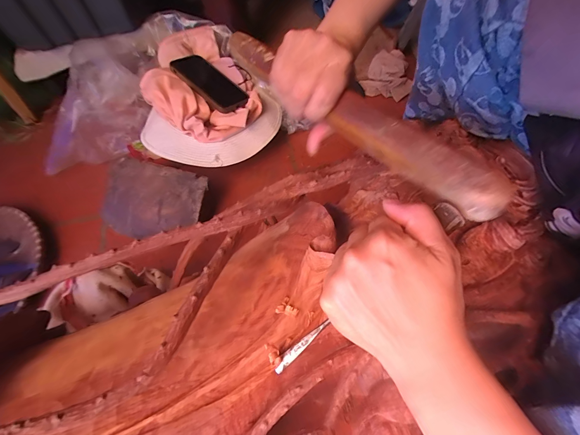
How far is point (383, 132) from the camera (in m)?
0.23
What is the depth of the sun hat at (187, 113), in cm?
60.3
